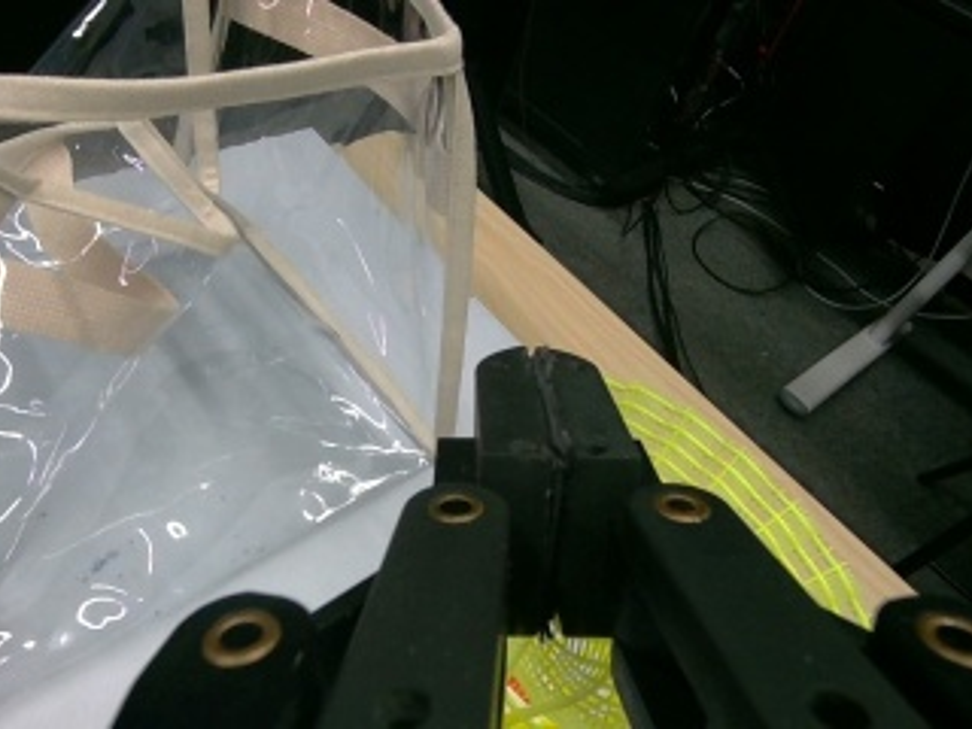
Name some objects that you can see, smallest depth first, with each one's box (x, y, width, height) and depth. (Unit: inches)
- black cable: [638, 197, 67, 195], 55.2 in
- black cable: [504, 146, 122, 61], 64.0 in

